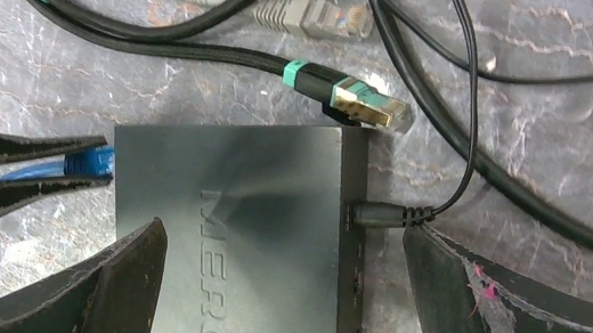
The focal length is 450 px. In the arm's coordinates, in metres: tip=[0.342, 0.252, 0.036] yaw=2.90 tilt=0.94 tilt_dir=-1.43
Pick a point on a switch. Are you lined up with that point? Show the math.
Switch: pixel (236, 241)
Going straight down, the gripper lands at: (285, 235)
Error right in the picture ≈ -0.018 m
Error up in the picture ≈ -0.002 m
Picture right, in the arm's axes = (cos(yaw), sin(yaw)) = (cos(2.90), sin(2.90)) = (-0.971, 0.239)
Picture up, in the arm's axes = (-sin(yaw), cos(yaw)) = (-0.239, -0.971)
Move = error right × picture right + error up × picture up = -0.018 × (-0.971, 0.239) + (-0.002) × (-0.239, -0.971) = (0.018, -0.002) m
Target = tip + move = (0.342, 0.252) + (0.018, -0.002) = (0.360, 0.250) m
Length of the move = √(0.018² + (-0.002)²) = 0.018 m
Lined up (within 0.02 m)? 0.018 < 0.02, so yes
